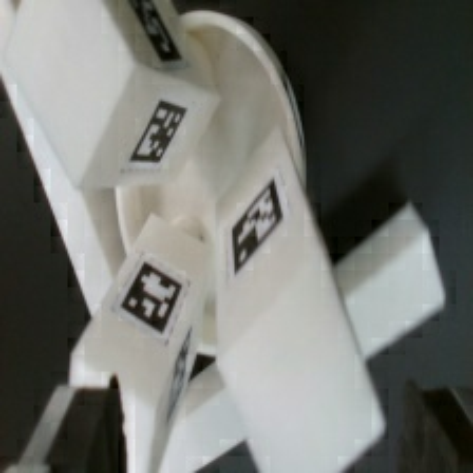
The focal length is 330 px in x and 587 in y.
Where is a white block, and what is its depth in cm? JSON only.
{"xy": [288, 351], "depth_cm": 9.3}
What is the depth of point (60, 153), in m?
0.112
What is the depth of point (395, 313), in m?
0.159
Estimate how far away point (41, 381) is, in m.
0.252
